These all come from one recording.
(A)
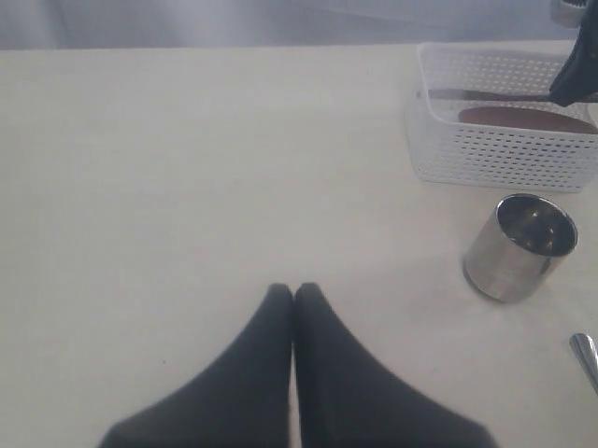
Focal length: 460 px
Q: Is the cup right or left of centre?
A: right
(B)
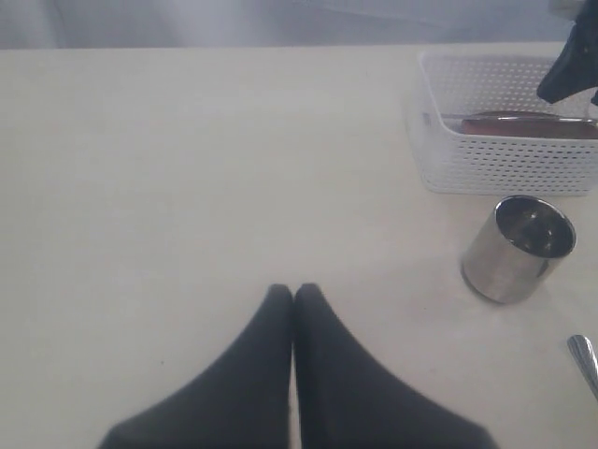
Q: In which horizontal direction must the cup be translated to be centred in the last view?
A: left
